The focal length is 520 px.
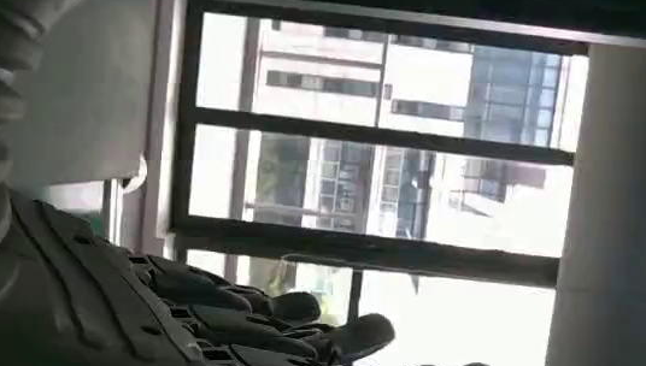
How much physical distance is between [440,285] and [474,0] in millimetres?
1941

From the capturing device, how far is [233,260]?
2305 millimetres

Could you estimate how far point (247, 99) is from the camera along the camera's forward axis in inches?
91.36

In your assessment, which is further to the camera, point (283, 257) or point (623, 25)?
point (283, 257)

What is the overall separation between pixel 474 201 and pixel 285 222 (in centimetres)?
83.1

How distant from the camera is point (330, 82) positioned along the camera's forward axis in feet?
7.486

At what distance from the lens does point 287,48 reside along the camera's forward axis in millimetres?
2291

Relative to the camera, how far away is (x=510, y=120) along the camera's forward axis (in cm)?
217.0

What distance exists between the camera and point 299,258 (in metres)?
2.238

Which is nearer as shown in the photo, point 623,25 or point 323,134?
point 623,25

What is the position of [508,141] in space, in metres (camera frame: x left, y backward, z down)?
(-0.791, -2.174, -0.178)

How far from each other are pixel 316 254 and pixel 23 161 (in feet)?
5.767

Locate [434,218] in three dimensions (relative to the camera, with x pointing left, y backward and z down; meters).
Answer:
(-0.486, -2.232, 0.155)

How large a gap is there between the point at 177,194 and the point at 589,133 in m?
1.654

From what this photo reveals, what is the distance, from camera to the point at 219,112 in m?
2.297

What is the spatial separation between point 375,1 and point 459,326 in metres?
2.018

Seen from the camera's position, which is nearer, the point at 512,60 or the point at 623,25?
the point at 623,25

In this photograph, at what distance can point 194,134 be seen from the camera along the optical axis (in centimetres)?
231.4

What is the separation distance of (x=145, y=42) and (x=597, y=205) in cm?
169.4

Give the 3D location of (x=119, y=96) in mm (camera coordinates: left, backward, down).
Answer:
(256, -691, -109)

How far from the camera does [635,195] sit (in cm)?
181.8
